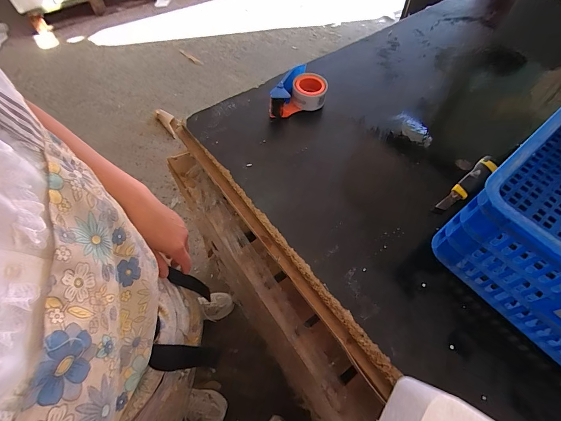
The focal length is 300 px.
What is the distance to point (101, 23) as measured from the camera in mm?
2192

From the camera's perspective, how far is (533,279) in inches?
15.74

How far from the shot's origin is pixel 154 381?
14.39 inches

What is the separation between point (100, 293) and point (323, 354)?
43.9 centimetres

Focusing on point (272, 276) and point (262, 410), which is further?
point (262, 410)

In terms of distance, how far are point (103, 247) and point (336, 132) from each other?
0.53 meters

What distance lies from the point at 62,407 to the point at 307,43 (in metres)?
2.45

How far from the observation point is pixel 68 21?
214.6 cm

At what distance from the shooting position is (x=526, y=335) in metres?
0.46

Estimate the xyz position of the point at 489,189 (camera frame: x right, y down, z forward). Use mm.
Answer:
(273, -27, 385)

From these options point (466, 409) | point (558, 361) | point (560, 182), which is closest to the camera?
point (466, 409)

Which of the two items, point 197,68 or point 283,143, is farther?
point 197,68

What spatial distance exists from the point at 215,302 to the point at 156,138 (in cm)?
104.8

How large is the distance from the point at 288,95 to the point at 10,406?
0.63 meters

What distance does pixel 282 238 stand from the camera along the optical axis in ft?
1.77

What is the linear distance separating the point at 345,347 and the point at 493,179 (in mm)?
325

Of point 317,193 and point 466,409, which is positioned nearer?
point 466,409

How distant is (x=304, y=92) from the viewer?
2.256ft

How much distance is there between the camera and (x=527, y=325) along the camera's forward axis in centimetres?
45.0

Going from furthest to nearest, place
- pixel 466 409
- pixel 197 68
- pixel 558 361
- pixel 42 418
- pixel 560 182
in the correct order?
pixel 197 68
pixel 560 182
pixel 558 361
pixel 466 409
pixel 42 418

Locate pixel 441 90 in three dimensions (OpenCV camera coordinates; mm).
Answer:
(402, -300, 738)

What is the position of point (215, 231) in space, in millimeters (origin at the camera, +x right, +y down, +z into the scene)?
(-155, 51, 699)

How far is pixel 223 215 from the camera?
71.0cm
